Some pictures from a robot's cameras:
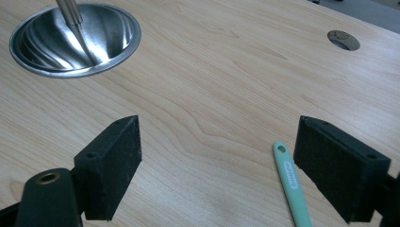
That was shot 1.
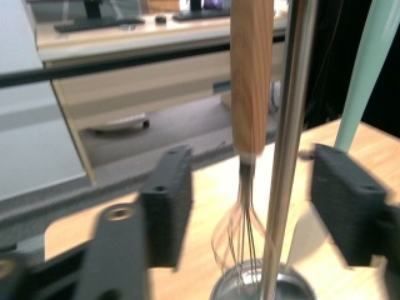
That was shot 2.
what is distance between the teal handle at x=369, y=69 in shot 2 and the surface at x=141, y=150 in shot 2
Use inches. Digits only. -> 66.7
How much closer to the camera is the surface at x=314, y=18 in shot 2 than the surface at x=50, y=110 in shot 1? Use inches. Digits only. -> 1.6
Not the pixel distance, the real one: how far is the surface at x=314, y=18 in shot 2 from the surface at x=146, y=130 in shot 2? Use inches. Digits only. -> 74.9
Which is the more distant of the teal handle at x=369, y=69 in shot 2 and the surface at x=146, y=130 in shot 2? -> surface at x=146, y=130 in shot 2
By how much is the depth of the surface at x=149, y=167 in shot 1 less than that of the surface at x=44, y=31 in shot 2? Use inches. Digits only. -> 47.0
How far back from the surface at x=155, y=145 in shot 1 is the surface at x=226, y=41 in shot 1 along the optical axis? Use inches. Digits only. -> 3.8
